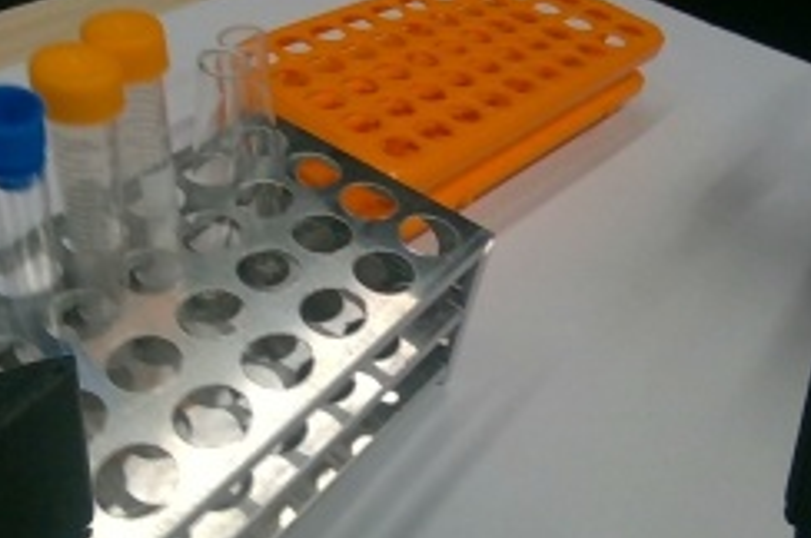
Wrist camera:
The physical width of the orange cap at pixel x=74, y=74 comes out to 2.0 cm.
